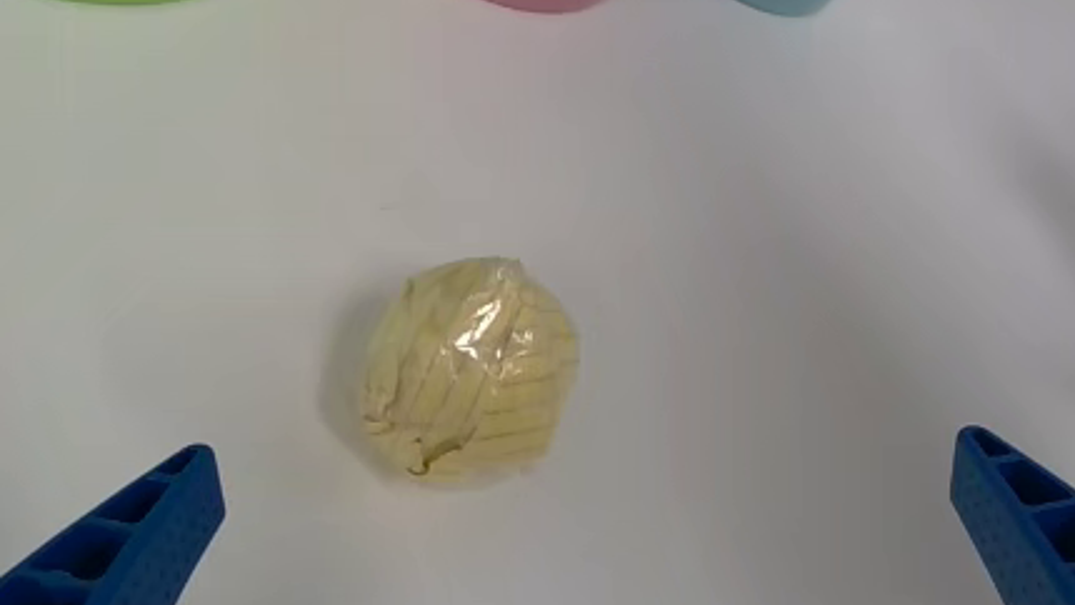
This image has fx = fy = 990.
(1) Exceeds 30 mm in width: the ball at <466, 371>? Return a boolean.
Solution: True
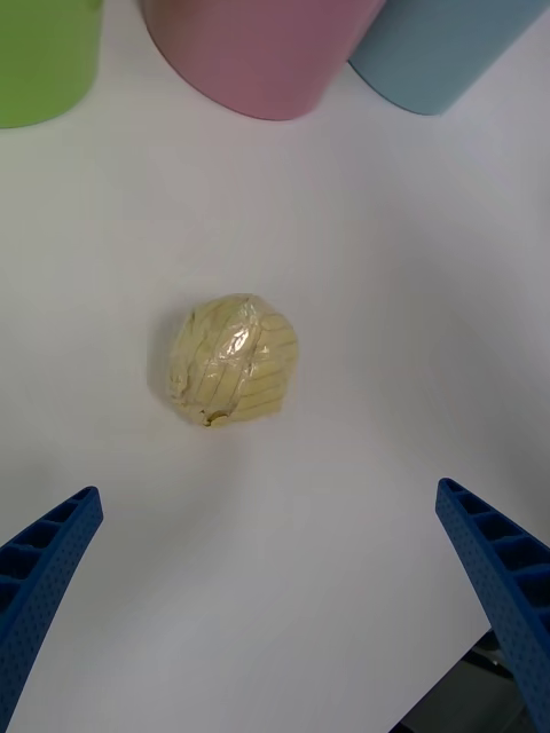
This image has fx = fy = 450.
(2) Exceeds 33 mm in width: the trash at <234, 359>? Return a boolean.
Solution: True
